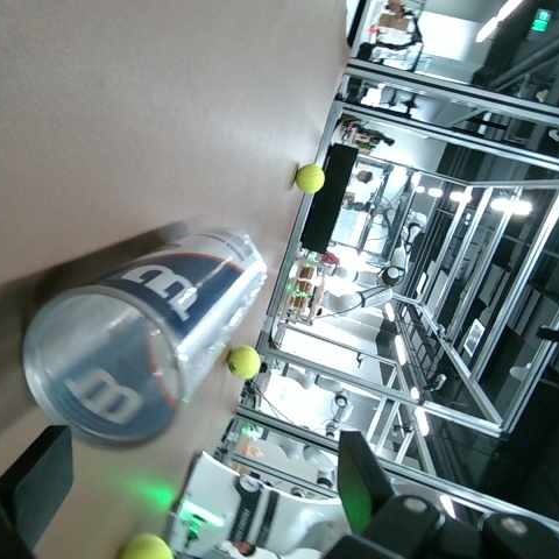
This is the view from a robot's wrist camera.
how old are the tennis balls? Can't tell their age from a photo.
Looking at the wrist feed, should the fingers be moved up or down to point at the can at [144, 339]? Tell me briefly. Up, as the camera sees it.
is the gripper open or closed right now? It's open, with a wide gap between the two black fingers.
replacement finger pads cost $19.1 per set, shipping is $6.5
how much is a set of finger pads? $19.1 per set
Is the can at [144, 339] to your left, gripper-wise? yes
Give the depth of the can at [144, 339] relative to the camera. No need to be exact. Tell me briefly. Close to 24 cm.
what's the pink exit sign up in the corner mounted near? The sign in the corner is green, not pink, and it's near the ceiling lights.
